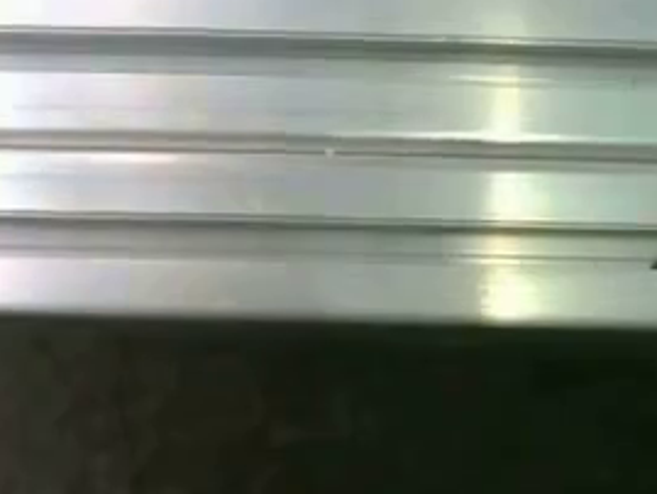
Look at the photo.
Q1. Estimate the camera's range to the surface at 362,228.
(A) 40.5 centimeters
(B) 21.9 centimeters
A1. (B) 21.9 centimeters

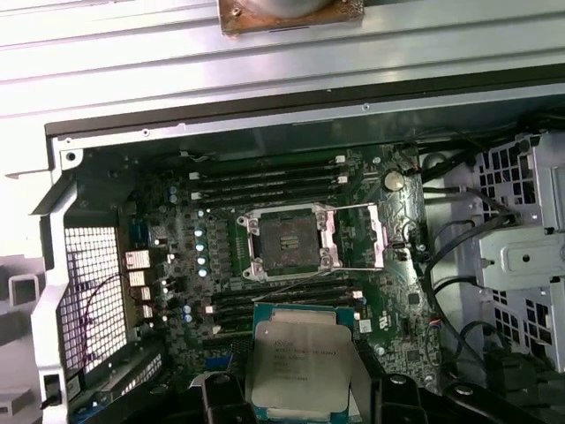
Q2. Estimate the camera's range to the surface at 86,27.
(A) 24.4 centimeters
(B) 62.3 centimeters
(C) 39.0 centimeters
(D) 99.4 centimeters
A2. (C) 39.0 centimeters

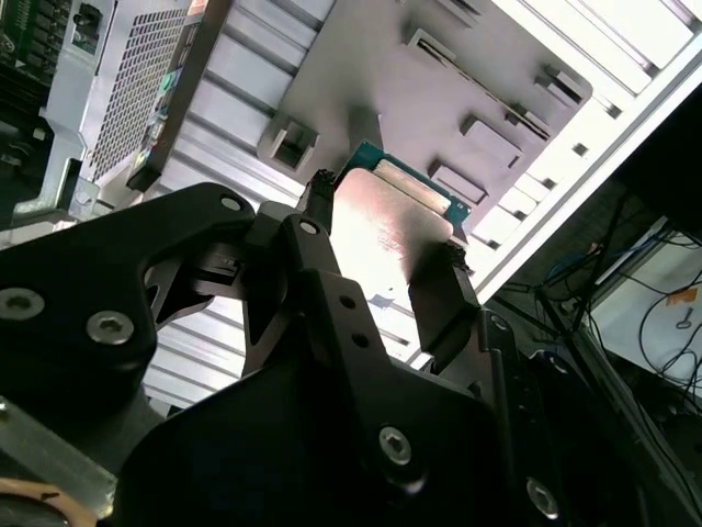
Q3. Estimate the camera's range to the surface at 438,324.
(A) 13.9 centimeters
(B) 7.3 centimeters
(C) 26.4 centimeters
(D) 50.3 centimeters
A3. (A) 13.9 centimeters

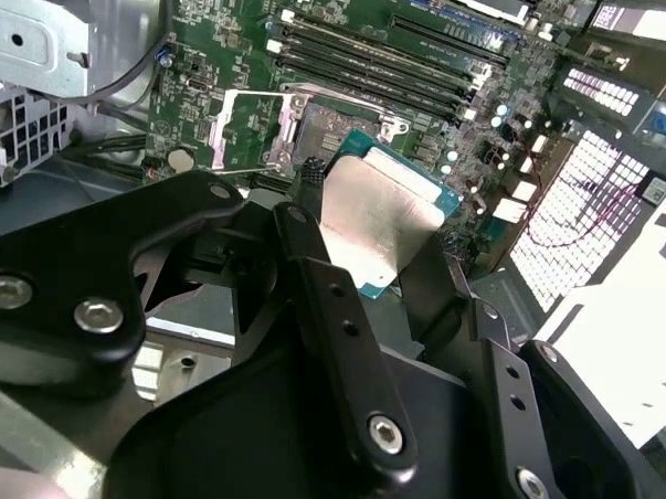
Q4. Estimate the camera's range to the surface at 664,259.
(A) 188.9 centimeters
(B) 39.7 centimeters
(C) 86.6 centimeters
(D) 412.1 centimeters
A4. (B) 39.7 centimeters

